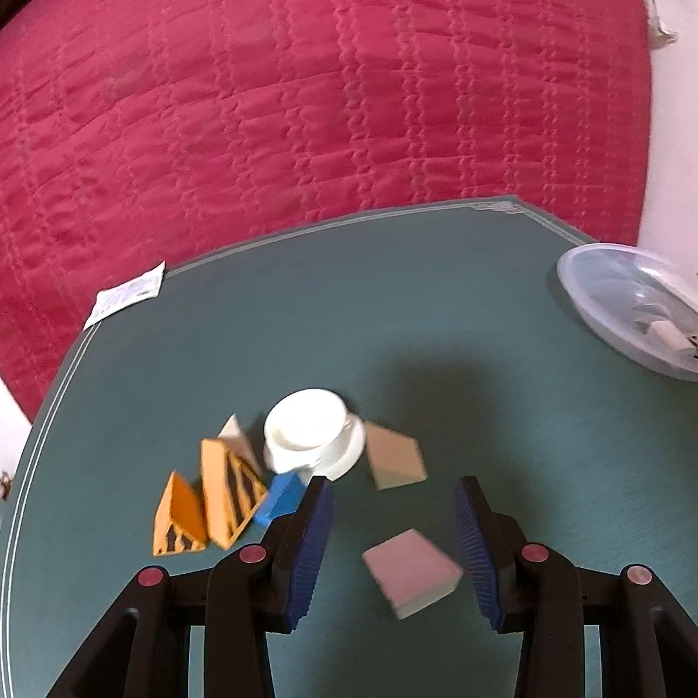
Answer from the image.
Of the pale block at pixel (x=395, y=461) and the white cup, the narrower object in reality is the pale block.
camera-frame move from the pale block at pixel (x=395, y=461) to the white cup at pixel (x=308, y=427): 5.1 centimetres to the left, 1.7 centimetres up and 0.9 centimetres forward
